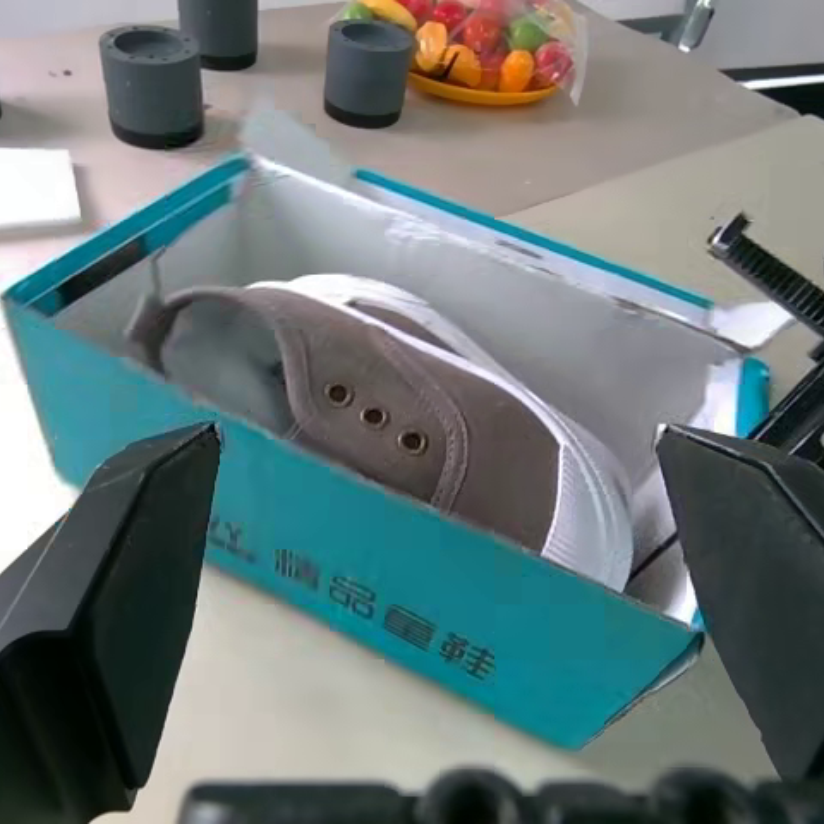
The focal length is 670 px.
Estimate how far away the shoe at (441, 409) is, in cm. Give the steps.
Real size ~ 14.1 cm
Endpoints: (182, 291), (627, 495)
Size in pixels = sqrt((627 - 182)**2 + (495 - 291)**2) = 490 px
Distance from the camera = focal length * real size / size in pixels = 670 * 14.1 / 490 = 19.3 cm
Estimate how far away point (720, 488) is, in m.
0.086
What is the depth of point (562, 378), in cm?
24.9
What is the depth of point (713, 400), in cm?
22.5
